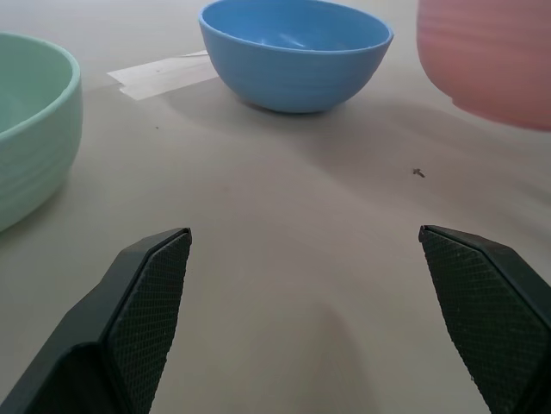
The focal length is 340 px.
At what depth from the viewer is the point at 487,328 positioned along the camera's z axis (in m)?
0.071

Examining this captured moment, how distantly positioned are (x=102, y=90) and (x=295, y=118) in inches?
5.92

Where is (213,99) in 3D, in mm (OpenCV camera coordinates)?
(-47, -82, 255)

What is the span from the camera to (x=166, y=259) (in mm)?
83

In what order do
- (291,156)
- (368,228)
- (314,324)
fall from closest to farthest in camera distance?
1. (314,324)
2. (368,228)
3. (291,156)

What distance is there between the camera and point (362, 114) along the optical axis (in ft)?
0.821

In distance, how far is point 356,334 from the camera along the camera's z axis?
0.123 metres

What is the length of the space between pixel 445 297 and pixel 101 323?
8.1cm

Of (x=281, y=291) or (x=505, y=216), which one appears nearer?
(x=281, y=291)

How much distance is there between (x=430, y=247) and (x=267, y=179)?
0.350ft

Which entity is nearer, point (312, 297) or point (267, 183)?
point (312, 297)

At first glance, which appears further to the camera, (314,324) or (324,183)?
(324,183)

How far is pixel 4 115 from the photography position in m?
0.186

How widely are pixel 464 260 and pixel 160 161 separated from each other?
0.537ft

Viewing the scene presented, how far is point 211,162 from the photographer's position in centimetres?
19.7

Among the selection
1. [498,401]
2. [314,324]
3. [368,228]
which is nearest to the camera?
[498,401]

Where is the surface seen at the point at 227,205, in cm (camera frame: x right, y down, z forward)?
(-2.4, -0.1, 17.0)

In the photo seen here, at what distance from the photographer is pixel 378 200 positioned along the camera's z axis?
181 mm

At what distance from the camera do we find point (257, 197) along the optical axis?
176 millimetres

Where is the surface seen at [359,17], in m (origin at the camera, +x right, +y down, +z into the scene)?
(0.067, -0.152, 0.268)

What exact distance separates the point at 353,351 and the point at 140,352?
7.8 centimetres

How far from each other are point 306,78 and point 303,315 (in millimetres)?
145

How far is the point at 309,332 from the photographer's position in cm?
12.3
